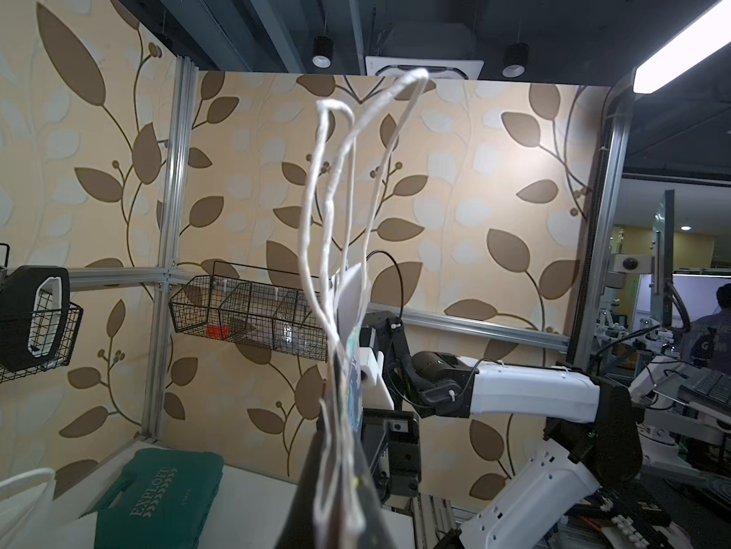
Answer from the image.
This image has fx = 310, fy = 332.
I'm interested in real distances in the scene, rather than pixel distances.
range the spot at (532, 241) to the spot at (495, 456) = 48 centimetres
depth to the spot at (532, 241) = 73 centimetres
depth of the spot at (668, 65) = 55 centimetres
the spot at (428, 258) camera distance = 75 centimetres
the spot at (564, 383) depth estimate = 42 centimetres
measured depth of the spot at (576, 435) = 44 centimetres
